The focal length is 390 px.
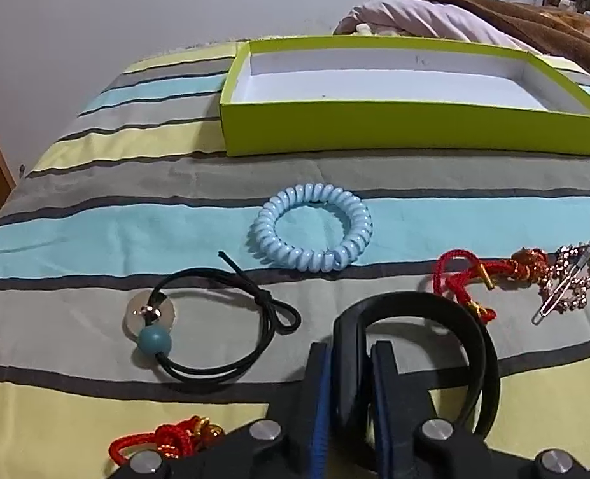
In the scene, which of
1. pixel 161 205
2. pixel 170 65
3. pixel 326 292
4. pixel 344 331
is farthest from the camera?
pixel 170 65

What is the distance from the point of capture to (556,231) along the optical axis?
0.560 ft

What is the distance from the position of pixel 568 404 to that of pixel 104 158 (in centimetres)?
29.0

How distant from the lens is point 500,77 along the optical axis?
32.4 centimetres

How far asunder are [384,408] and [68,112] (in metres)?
1.303

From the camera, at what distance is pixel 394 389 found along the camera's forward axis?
0.300 feet

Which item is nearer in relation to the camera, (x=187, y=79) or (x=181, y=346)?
(x=181, y=346)

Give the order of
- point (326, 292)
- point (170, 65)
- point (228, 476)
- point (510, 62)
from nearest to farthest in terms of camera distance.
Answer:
1. point (228, 476)
2. point (326, 292)
3. point (510, 62)
4. point (170, 65)

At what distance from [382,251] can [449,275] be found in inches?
1.23

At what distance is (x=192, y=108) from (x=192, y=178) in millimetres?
104

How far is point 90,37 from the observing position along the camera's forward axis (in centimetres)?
94.7

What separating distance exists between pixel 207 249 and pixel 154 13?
3.785 feet

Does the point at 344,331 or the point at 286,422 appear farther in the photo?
the point at 344,331

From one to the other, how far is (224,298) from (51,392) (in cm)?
8.3

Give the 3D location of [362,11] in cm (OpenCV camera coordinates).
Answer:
(11.7, -44.8, 66.4)

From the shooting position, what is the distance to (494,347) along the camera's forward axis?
129 millimetres

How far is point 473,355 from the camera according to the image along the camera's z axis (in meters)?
0.118

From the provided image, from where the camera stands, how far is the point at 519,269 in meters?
0.150

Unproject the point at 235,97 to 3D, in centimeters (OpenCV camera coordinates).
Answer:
(-4.3, -9.9, 25.9)

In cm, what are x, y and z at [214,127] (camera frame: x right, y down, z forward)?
(-5.8, -7.8, 26.2)

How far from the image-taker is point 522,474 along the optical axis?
5.9cm

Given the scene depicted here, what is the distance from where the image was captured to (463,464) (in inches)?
2.38
